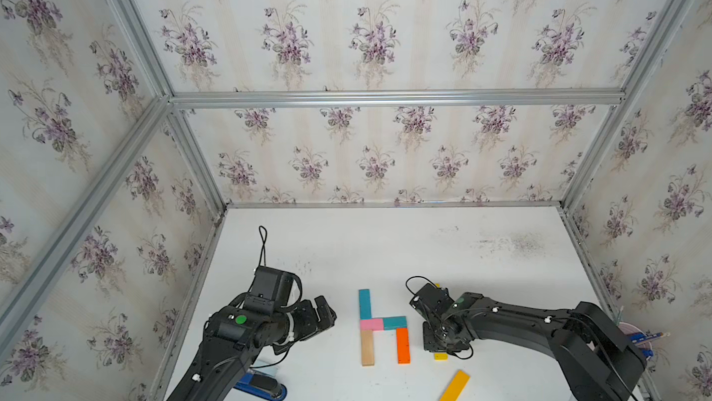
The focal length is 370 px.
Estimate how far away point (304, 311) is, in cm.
69.5
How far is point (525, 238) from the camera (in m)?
1.148
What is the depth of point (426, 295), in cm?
74.1
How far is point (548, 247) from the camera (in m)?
1.126
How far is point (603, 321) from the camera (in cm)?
50.0
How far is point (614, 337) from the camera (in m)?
0.494
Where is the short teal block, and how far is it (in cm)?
(390, 323), 94.2 cm
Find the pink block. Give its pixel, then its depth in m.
(373, 324), 0.942 m
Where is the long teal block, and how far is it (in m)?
(365, 313), 0.969 m
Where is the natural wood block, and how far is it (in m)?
(367, 341), 0.916 m
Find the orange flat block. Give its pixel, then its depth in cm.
(403, 357), 89.1 cm
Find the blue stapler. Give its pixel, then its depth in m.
(266, 388), 0.804 m
